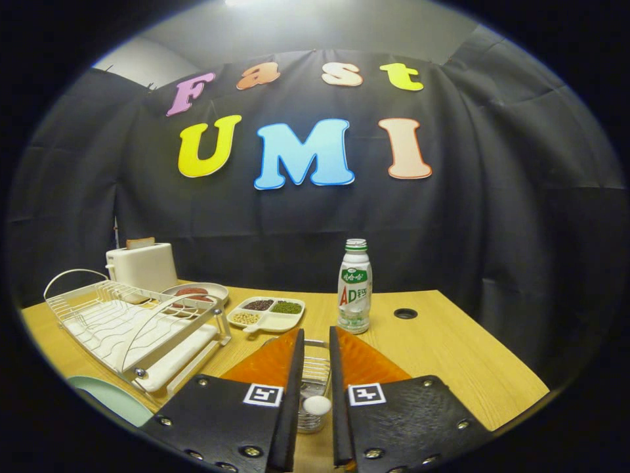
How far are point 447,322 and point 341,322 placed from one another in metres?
0.232

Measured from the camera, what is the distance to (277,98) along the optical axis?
70.7 centimetres

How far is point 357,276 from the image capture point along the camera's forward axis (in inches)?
13.54

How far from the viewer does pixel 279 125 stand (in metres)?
0.710

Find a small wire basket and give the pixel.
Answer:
(315, 375)

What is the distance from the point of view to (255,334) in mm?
360

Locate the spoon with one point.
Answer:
(317, 405)

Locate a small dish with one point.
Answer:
(198, 292)

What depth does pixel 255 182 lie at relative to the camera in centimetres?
72.5

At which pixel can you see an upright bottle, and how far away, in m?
(354,286), 0.345 m

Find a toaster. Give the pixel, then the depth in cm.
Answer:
[141,264], 43.2 cm

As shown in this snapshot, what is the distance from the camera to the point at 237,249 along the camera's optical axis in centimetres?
74.1

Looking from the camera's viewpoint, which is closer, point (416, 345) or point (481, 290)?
point (416, 345)

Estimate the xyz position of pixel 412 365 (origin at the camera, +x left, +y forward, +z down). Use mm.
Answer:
(-143, 238, 217)

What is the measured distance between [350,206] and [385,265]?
257mm

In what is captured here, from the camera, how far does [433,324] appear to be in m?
0.360

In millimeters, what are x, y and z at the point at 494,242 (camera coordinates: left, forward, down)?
(-614, 549, 14)

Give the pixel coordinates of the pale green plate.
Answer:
[109,397]

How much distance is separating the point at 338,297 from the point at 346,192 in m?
0.444

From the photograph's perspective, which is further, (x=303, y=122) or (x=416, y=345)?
(x=303, y=122)

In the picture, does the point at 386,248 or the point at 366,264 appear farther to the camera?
the point at 386,248

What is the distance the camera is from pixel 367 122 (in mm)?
680

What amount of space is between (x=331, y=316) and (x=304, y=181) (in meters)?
0.498
